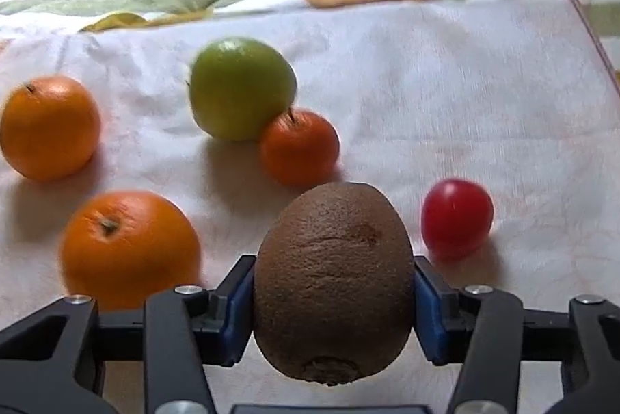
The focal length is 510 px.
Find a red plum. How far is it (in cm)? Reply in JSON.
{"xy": [456, 217], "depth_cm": 19.5}
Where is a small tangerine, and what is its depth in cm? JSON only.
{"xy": [299, 146], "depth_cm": 22.7}
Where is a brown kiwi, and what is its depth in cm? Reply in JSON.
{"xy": [333, 278], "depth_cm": 11.5}
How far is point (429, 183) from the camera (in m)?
0.234
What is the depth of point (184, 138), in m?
0.268
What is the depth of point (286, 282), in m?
0.116
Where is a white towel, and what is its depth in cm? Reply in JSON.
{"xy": [459, 81], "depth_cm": 28.6}
